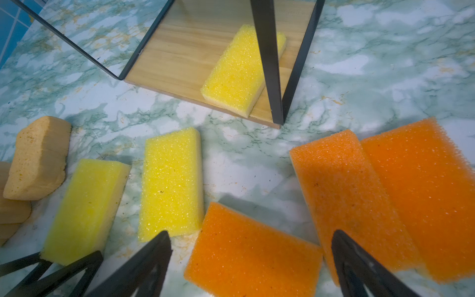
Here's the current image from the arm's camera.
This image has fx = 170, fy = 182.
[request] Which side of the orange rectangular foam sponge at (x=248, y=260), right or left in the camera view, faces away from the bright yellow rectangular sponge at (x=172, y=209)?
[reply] right
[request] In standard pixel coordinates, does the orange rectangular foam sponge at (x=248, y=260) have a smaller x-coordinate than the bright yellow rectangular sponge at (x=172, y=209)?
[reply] no
